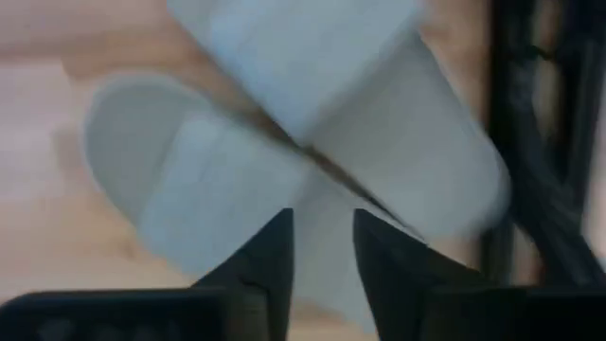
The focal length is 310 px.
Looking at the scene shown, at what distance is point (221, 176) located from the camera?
0.17m

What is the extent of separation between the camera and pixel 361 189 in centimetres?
18.4

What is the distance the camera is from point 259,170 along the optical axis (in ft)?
0.56

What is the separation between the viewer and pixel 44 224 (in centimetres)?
19.9

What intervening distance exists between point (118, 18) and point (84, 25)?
2.2 cm

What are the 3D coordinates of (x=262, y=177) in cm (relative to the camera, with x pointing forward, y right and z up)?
(17.3, -2.2, -0.4)

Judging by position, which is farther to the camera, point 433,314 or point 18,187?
point 18,187

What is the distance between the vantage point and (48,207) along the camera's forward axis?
0.645 feet

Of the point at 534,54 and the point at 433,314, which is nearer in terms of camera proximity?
the point at 433,314

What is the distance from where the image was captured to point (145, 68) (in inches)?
7.47

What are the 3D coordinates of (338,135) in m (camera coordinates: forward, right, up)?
(0.173, 0.021, 0.019)

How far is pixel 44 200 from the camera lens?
0.20m

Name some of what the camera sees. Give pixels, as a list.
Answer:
- grey slides [312, 123]

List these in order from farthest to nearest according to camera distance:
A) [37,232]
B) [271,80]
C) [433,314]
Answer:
[37,232], [271,80], [433,314]

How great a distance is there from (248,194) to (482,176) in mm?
132

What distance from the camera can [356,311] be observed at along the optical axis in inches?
8.51

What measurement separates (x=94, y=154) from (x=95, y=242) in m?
0.06

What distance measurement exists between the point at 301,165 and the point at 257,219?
0.130ft
